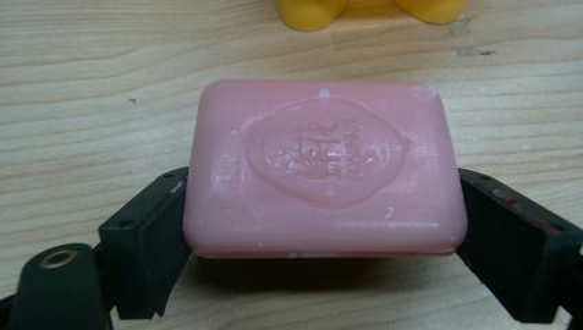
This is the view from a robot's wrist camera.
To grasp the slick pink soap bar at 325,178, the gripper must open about 0.045 meters.
